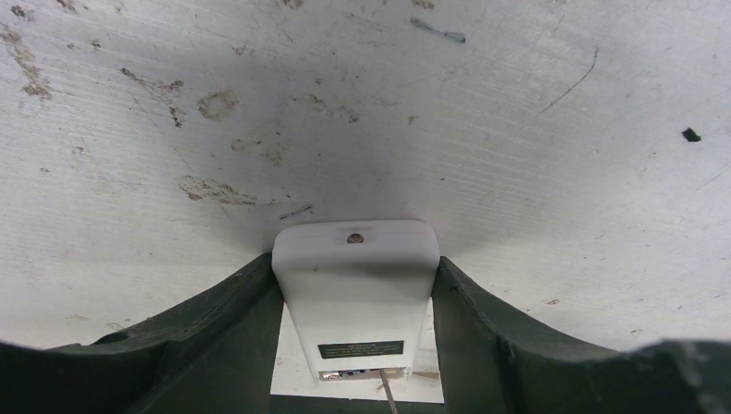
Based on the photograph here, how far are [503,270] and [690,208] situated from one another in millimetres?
66

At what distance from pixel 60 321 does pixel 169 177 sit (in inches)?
5.07

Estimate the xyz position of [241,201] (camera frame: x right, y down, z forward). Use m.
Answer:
(-0.038, -0.002, 0.123)

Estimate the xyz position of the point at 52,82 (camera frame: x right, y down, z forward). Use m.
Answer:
(-0.070, -0.028, 0.089)

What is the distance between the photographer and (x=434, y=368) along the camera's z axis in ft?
0.854

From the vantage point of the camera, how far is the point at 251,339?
0.106 meters

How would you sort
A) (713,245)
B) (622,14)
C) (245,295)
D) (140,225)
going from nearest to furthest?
(622,14) → (245,295) → (140,225) → (713,245)

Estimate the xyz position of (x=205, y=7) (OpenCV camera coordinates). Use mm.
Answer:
(-31, -38, 78)

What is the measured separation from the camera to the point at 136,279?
0.516ft

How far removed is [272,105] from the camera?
9.6 centimetres

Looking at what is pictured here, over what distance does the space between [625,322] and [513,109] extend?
0.578ft

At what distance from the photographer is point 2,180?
0.368 feet

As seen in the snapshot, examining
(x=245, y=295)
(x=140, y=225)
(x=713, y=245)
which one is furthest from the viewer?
(x=713, y=245)

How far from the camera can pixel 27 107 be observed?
94 millimetres

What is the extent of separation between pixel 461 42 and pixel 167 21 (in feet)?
0.196

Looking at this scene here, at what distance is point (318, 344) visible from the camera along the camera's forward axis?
167 millimetres

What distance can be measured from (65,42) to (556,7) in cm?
10.0

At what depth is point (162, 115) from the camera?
9.7 centimetres

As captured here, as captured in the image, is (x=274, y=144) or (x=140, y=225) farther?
(x=140, y=225)

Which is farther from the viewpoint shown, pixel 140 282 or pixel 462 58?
pixel 140 282

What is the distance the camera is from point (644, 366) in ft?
0.114

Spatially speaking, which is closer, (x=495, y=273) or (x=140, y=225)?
(x=140, y=225)

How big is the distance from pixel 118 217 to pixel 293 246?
5.7 cm
